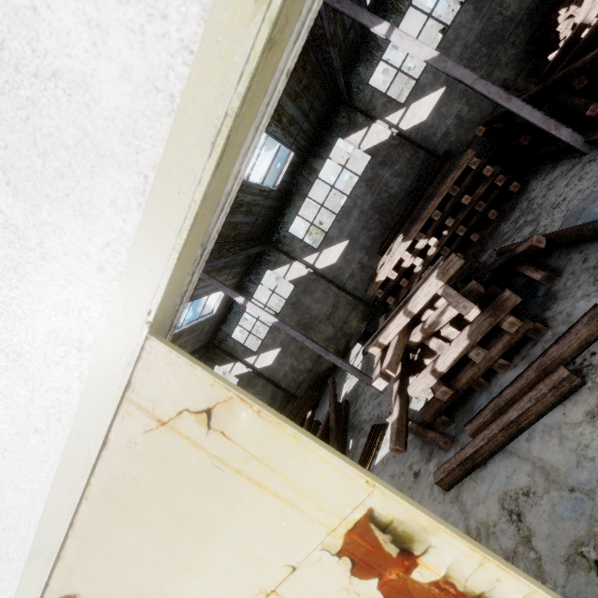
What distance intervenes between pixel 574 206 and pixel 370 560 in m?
8.17

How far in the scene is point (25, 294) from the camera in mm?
855

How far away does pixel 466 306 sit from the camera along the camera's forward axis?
4.73 m

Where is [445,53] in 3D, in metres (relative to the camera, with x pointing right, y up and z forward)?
(6.46, 10.84, 13.22)

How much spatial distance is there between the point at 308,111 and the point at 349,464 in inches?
598

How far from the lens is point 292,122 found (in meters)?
12.6

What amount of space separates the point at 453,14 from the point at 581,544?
48075mm

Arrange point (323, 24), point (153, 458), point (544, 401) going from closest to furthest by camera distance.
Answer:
point (153, 458) → point (544, 401) → point (323, 24)

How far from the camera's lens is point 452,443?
546cm

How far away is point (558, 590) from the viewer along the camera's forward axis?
294 centimetres

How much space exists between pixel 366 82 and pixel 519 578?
17.6 meters

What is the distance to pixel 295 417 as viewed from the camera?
18391 millimetres

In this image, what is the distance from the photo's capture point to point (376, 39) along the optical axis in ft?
44.7

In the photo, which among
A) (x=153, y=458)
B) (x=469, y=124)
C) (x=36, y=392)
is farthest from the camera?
(x=469, y=124)

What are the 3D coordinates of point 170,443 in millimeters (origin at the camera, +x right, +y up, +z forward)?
(-362, -407, 843)

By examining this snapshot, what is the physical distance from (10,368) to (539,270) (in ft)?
23.6

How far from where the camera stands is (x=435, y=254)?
9.91 meters

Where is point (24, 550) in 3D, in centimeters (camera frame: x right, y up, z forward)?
(-117, -107, 127)

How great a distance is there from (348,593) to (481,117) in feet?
57.8

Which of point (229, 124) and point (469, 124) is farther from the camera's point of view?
point (469, 124)

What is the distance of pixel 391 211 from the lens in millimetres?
15516

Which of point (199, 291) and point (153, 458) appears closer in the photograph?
point (153, 458)

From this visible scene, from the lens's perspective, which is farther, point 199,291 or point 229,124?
point 199,291
